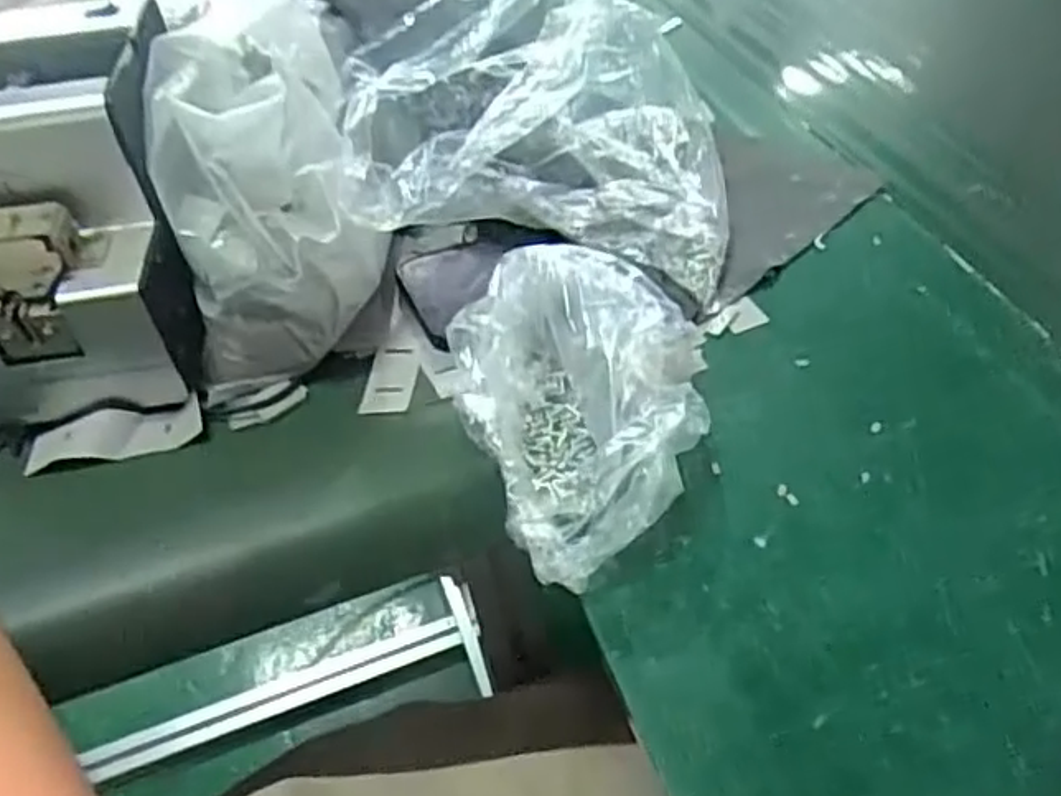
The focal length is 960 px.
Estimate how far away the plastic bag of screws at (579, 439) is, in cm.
44.6
